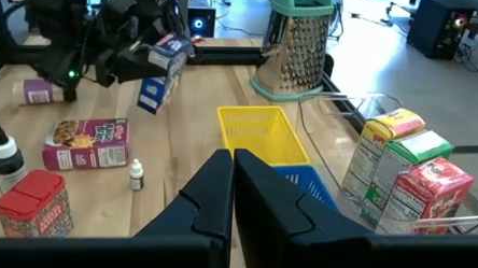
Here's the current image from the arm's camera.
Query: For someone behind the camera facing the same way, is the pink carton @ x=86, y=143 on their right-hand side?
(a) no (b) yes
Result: a
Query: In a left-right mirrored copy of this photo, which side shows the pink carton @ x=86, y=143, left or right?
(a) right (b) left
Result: a
